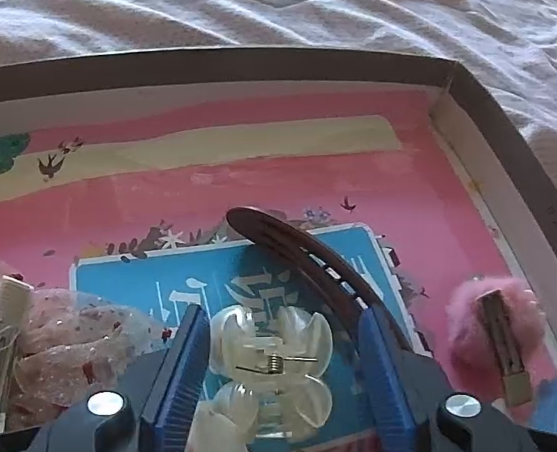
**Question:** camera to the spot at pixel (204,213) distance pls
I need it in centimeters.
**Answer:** ~18.2 centimeters

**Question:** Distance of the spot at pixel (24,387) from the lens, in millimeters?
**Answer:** ~106 millimeters

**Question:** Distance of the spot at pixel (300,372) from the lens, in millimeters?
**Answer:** ~126 millimeters

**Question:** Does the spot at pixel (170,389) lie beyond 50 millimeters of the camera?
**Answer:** yes

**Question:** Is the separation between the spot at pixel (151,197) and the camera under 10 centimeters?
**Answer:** no

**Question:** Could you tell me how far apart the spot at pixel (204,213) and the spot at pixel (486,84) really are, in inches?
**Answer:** ~8.6 inches

